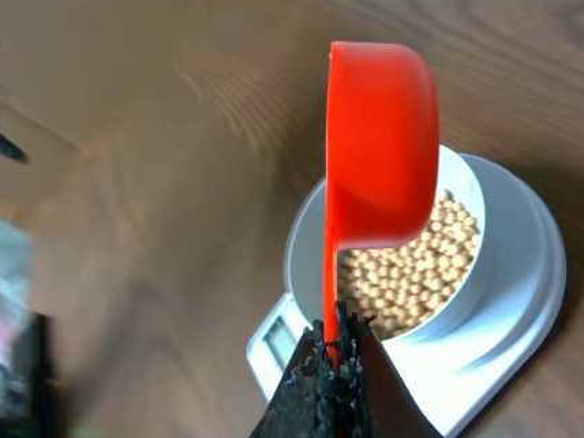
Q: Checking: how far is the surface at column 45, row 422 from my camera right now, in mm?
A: 525 millimeters
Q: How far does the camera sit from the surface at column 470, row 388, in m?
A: 0.227 meters
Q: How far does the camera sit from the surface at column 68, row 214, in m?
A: 0.833 meters
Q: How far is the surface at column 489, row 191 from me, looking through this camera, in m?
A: 0.249 meters
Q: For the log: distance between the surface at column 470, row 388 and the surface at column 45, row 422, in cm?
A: 49.6 centimeters
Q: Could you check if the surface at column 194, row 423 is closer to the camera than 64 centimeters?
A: Yes
